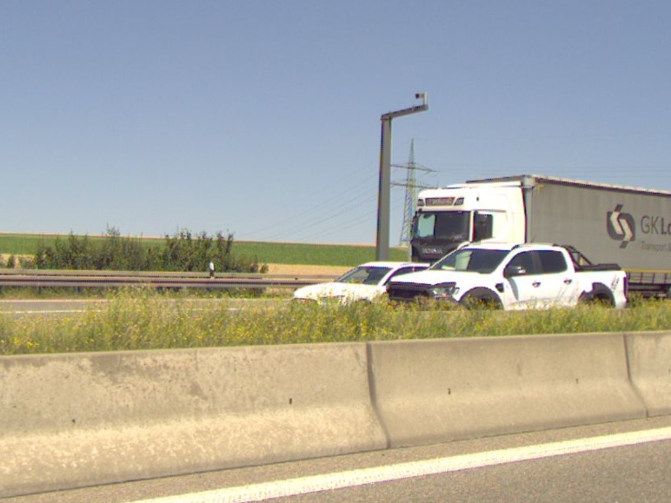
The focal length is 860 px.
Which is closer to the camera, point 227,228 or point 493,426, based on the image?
point 493,426

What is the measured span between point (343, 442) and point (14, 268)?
78.2 feet

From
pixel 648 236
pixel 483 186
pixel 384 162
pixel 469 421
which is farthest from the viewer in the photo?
pixel 384 162

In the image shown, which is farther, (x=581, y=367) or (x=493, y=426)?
(x=581, y=367)

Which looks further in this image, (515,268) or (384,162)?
(384,162)

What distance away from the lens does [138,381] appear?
5762 mm

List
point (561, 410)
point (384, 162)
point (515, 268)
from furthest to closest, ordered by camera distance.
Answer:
1. point (384, 162)
2. point (515, 268)
3. point (561, 410)

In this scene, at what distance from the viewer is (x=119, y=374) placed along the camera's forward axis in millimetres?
5711

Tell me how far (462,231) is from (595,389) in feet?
58.5

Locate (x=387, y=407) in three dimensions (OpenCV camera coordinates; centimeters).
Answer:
(39, 123, 722)

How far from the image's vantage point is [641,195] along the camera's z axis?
32187mm

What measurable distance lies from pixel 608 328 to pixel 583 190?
2145 cm

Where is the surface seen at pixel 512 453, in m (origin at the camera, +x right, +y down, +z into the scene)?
(1.32, 1.50, 7.00)

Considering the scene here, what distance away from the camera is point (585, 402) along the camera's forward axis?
8812 mm

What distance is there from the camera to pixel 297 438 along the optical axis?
6445 mm

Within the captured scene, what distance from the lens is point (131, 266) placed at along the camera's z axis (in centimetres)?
2824

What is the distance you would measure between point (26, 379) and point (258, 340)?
8.44 feet

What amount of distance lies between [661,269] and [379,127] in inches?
483

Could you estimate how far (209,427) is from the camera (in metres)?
6.00

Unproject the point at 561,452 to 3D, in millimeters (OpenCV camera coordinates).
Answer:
(1697, 1499, 7088)

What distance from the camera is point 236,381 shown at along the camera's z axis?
20.7 feet

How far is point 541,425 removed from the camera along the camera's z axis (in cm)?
824

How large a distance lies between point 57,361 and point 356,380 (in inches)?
103
